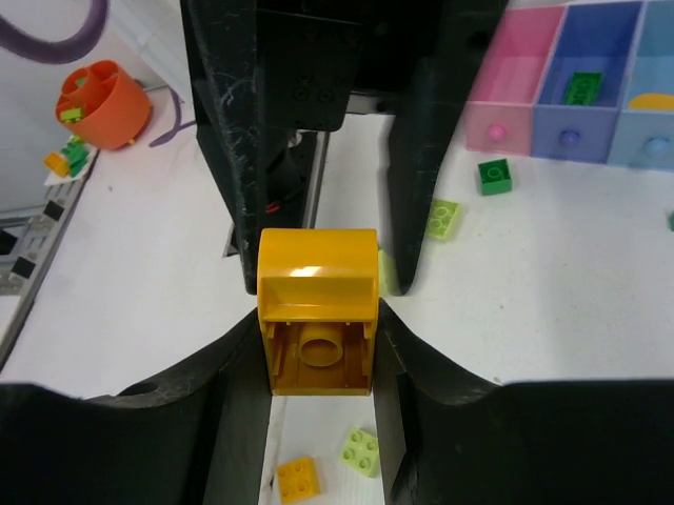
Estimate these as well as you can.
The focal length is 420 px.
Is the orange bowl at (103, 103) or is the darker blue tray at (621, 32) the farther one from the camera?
the orange bowl
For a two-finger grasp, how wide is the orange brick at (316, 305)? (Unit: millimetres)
33 millimetres
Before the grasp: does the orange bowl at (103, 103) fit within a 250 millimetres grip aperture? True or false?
true
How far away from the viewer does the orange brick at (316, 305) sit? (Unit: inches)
4.6 inches
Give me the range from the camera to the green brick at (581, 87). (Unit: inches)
18.9 inches
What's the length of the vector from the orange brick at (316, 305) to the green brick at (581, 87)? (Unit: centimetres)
51.0 centimetres
